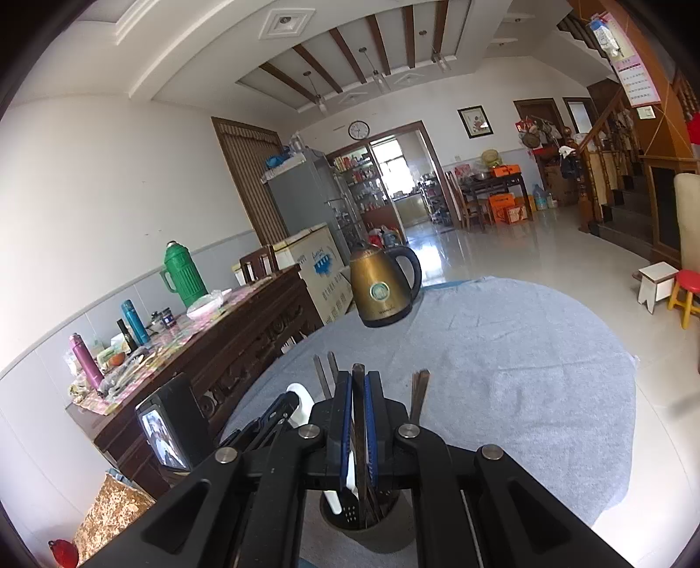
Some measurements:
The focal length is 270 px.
Q1. Estimate how far from the lens the spot at pixel (240, 211) is.
A1. The photo places the spot at pixel (240, 211) at a depth of 2.38 meters.

Q2. Give me the depth of the spot at pixel (425, 248).
A2. Looking through the camera, the spot at pixel (425, 248) is about 3.74 meters away.

Q3. What's the z-distance of the spot at pixel (285, 193) from the camera?
A3. By my estimate, the spot at pixel (285, 193) is 2.91 meters from the camera.

Q4. The spot at pixel (435, 222) and the spot at pixel (470, 322): which is further from the camera?
A4. Looking at the spot at pixel (435, 222) and the spot at pixel (470, 322), the one further back is the spot at pixel (435, 222).

Q5. How far is the spot at pixel (413, 113) located from the spot at pixel (435, 222)?
A5. The estimated distance from the spot at pixel (435, 222) to the spot at pixel (413, 113) is 2.05 meters.

Q6. Let me check the distance from the spot at pixel (425, 248) to the spot at pixel (470, 322).
A6. The Euclidean distance from the spot at pixel (425, 248) to the spot at pixel (470, 322) measures 3.38 meters.

Q7. Depth reading at the spot at pixel (392, 177)?
A7. Along the camera's viewing axis, the spot at pixel (392, 177) is 4.39 meters out.

